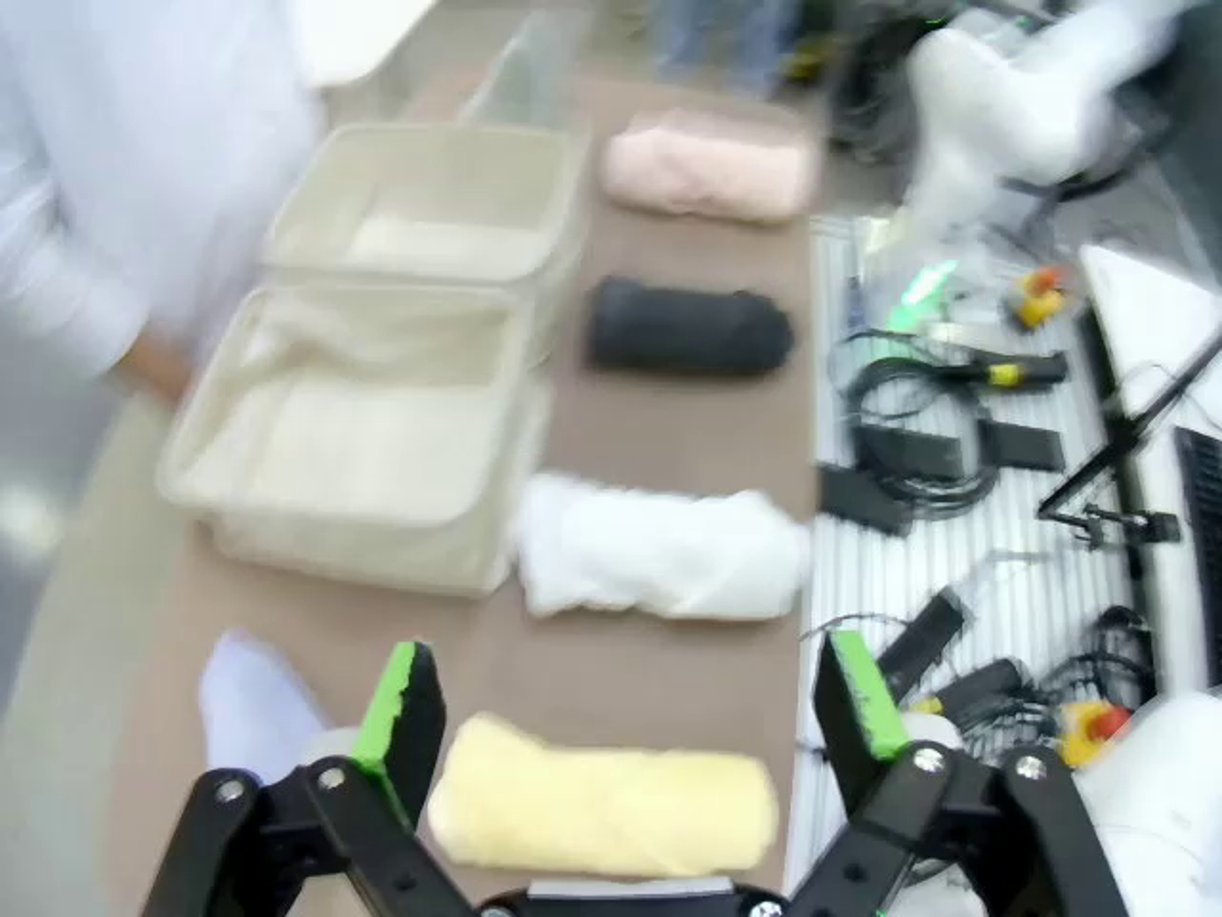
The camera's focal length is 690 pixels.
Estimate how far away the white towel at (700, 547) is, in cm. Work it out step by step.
Actual size ≈ 22.7 cm
Edges: (519, 544), (808, 550)
Size in the image = √((808 - 519)² + (550 - 544)²) = 289 px
Depth = focal length · actual size / size in the image = 690 · 22.7 / 289 = 54.2 cm
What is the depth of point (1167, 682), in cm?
63.7
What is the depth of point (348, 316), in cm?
60.4
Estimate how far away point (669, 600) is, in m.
0.535
